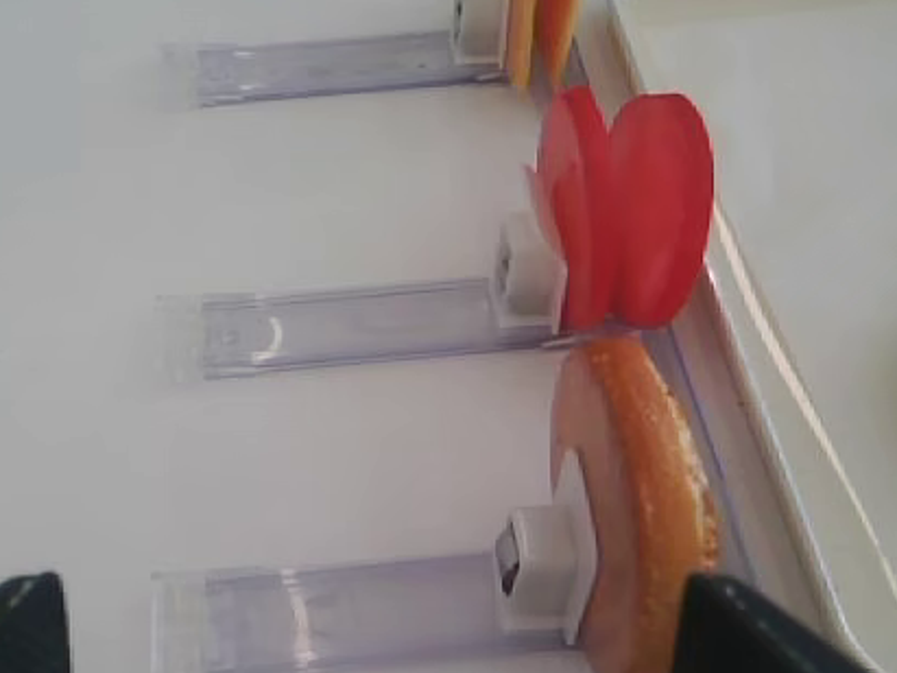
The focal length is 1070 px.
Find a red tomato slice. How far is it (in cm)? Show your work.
Location: (662, 160)
Opposite edges: (662, 95), (662, 324)
Size in pixels = 324 - 95 = 229 px
Actual size ≈ 7.3 cm
Distance from the camera = focal length · actual size / size in pixels = 1070 · 7.3 / 229 = 34.1 cm
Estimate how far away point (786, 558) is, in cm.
34.0
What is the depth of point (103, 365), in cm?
39.0
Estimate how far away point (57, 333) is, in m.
0.399
